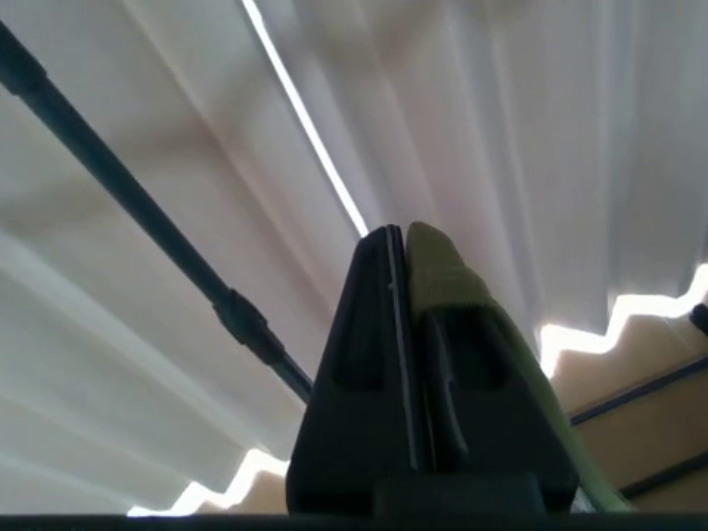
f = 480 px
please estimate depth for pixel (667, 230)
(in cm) Approximately 91.2 cm.
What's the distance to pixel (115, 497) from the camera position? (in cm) Approximately 114.0 cm.
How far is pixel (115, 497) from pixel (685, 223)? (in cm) Approximately 135.7 cm.
